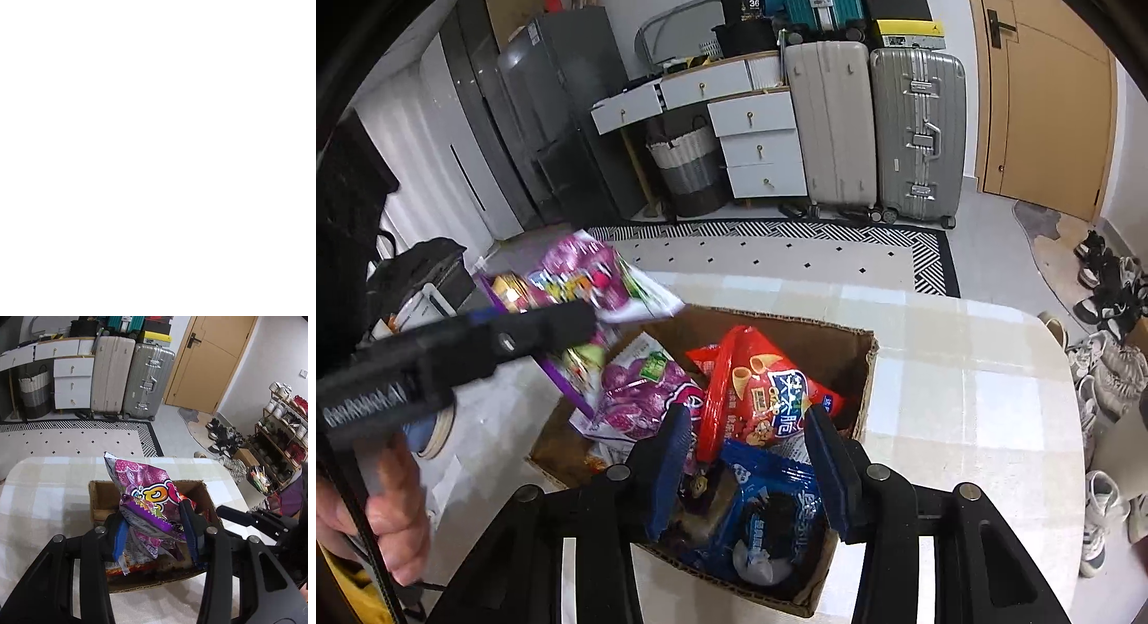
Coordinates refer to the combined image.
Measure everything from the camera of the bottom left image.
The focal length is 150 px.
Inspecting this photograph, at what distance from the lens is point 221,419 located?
2.540 meters

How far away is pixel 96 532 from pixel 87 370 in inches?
60.39

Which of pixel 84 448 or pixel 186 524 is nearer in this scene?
pixel 186 524

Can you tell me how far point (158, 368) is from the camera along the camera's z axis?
1.218m

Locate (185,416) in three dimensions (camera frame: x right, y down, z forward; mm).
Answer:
(490, -842, 2137)

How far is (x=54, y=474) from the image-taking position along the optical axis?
33.3 centimetres

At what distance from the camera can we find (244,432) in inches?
80.74

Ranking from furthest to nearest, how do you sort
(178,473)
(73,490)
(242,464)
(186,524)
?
1. (242,464)
2. (178,473)
3. (73,490)
4. (186,524)

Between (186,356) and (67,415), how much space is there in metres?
1.845

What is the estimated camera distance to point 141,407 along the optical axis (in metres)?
1.555

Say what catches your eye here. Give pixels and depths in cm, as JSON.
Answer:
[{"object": "purple bag", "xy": [141, 482], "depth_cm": 13.1}, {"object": "pale checked table", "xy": [42, 496], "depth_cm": 28.4}, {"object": "box", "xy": [100, 496], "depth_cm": 26.9}]

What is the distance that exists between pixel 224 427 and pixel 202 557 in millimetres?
2317

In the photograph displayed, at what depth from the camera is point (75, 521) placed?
27.9 centimetres

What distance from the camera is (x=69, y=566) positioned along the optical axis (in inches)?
2.27

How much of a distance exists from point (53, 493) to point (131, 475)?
0.957 ft

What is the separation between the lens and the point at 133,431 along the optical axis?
4.866 ft

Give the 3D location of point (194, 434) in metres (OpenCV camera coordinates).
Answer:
(0.529, -0.462, 1.821)

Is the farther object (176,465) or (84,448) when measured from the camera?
(84,448)
